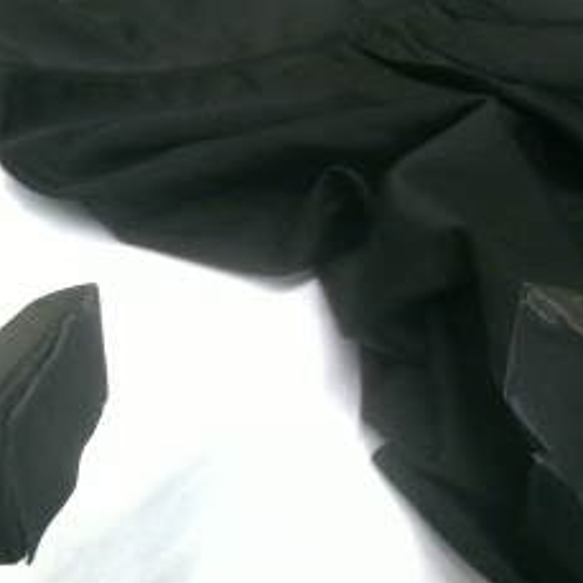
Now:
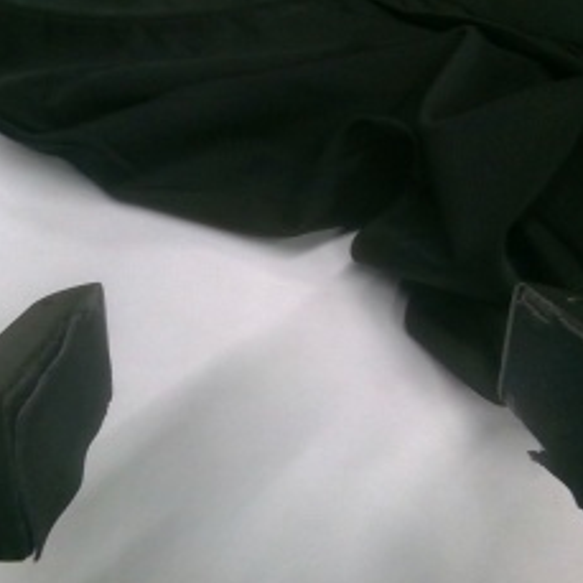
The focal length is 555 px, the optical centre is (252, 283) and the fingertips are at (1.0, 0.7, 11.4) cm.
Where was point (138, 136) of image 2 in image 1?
[145, 185]
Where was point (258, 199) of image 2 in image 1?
[251, 240]
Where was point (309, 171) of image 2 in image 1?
[296, 214]
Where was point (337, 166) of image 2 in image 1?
[320, 210]
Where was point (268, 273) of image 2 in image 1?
[261, 304]
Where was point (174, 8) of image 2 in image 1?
[180, 64]
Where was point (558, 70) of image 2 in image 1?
[532, 115]
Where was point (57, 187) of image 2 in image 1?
[73, 231]
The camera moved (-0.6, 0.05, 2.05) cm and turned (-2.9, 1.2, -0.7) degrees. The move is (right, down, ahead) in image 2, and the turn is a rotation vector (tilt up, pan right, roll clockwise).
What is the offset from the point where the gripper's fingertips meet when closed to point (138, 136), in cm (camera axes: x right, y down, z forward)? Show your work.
In image 1: (145, 185)
Lens distortion: small
With the camera's turn undone = (145, 185) rotated by (2.9, -1.2, 0.7) degrees = (133, 154)
Parallax in y = 154 - 136 = 18 px
Pixels from centre = 154 - 283 = -129 px
Depth = (focal length * move down - pixels from centre * move ahead) / parallax = (555 * 0.05 - (-129) * 2.05) / 18 = (27.75 - (-264.45)) / 18 = 292.2 / 18 = 16.2 cm
Right of the camera = (x - centre x) * depth / focal length = (138 - 252) * 16.2 / 555 = -3.3 cm
Down from the camera = (y - centre y) * depth / focal length = (136 - 283) * 16.2 / 555 = -4.3 cm
From the fingertips = (right, down, depth) - fingertips = (-3.3, -4.3, 16.2) - (1.0, 0.7, 11.4) = (-4.3, -5.0, 4.8) cm
Between the fingers? no
